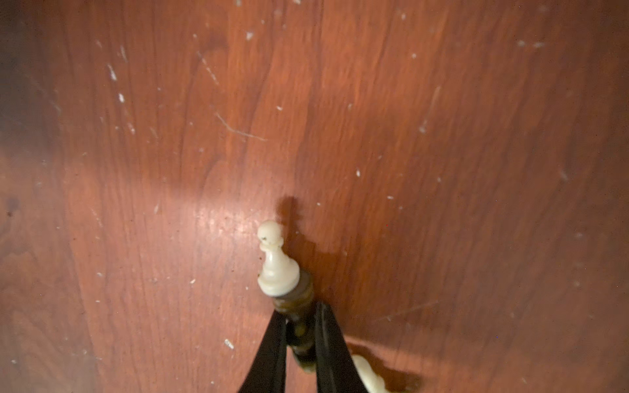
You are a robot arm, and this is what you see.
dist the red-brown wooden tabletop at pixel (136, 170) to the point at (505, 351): 0.162m
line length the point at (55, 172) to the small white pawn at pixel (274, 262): 0.108m
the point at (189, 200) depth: 0.091m
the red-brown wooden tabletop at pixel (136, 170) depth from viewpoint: 0.092m
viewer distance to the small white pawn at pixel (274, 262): 0.082m
